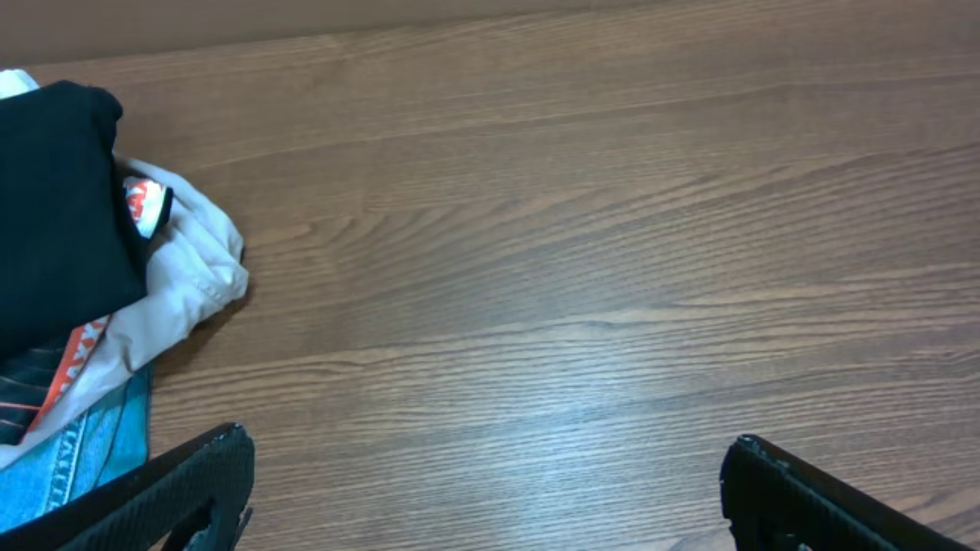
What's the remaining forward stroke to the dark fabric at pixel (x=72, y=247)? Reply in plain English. The dark fabric at pixel (x=72, y=247): 0.172 metres.
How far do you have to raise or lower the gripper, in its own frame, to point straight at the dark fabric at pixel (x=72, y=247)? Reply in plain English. Shift 0.030 metres down.
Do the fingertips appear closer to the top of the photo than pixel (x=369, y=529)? Yes.
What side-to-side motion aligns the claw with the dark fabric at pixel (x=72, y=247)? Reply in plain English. 0.224 metres to the left, roughly.
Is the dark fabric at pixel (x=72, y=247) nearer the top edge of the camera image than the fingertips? Yes.
